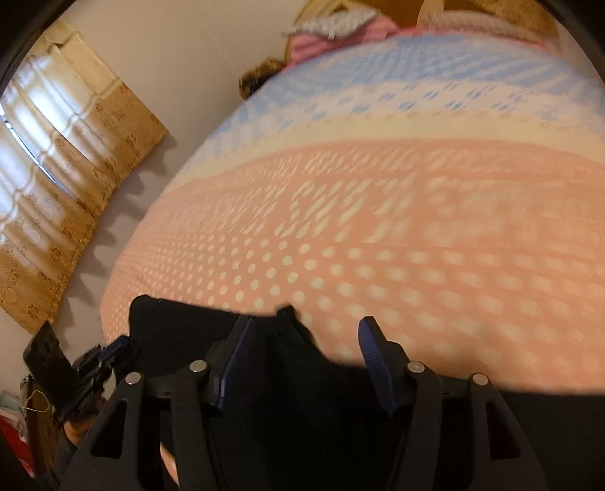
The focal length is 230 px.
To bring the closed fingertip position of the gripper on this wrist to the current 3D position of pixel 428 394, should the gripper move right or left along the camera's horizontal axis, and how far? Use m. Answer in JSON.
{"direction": "right", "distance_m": 0.039}

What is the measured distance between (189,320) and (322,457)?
0.179 m

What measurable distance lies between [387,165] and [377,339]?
190 mm

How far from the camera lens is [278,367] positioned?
14.3 centimetres

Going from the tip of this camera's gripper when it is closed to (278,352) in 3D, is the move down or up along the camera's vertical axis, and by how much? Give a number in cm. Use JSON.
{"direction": "down", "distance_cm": 2.8}

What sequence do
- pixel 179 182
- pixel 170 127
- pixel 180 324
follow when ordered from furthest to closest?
pixel 170 127 → pixel 179 182 → pixel 180 324

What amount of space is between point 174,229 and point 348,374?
407mm

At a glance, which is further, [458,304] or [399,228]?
[399,228]

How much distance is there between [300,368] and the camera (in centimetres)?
13.8

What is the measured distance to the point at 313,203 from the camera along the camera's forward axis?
0.780 feet

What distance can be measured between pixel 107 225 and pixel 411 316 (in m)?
1.540

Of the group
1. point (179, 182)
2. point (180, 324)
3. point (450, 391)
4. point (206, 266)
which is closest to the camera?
point (450, 391)

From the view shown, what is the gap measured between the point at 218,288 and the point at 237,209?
0.398 ft

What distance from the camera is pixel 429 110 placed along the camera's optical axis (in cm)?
23.4

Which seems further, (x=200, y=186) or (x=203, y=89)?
(x=203, y=89)

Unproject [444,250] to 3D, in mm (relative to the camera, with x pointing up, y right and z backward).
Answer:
(7, 96, -139)

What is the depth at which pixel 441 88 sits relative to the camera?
252mm

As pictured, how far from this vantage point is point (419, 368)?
72mm

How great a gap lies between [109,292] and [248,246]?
1.800 feet

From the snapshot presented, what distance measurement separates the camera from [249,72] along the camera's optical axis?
1.187m

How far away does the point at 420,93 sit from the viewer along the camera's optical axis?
0.266 metres

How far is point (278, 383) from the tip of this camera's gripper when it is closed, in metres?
0.048

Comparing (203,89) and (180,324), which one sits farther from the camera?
(203,89)

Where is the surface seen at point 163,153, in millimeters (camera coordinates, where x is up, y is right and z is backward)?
(705, -943, -1213)

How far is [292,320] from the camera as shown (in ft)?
0.551

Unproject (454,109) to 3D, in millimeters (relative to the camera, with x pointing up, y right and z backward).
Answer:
(204, 202, -215)

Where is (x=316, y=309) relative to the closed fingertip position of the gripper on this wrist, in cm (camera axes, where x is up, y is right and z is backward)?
(-0.1, 0.8, -4.3)
